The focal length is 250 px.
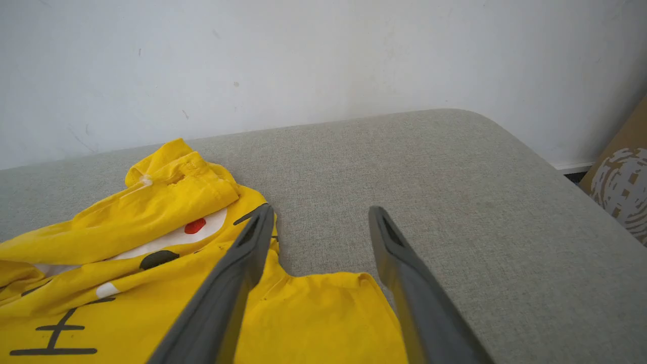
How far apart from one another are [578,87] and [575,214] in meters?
0.49

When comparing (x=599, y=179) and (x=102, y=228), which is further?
(x=599, y=179)

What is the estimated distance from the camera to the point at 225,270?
76mm

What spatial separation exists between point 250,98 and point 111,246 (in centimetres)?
37.8

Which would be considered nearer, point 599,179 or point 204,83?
point 204,83

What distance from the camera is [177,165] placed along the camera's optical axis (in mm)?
255

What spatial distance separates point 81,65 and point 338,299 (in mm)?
609

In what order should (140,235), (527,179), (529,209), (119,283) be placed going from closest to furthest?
(119,283) → (140,235) → (529,209) → (527,179)

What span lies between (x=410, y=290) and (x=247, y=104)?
518mm

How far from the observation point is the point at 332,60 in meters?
0.47

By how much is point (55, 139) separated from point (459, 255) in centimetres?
80.5

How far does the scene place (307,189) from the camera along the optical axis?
278 millimetres

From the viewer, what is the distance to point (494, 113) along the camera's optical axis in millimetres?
564

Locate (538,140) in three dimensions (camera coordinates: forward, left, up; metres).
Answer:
(0.619, -0.551, 0.100)

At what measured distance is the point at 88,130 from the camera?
20.89 inches

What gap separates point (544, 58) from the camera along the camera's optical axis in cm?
48.8

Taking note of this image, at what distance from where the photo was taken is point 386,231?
91 mm

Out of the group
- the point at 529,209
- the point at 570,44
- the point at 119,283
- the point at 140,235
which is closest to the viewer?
the point at 119,283

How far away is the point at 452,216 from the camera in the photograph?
0.24 m

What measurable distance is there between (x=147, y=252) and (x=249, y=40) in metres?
0.39

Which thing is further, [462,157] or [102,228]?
[462,157]

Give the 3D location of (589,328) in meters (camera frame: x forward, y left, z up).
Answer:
(0.167, -0.192, -0.107)

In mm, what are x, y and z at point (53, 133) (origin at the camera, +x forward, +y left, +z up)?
(528, 594, 104)
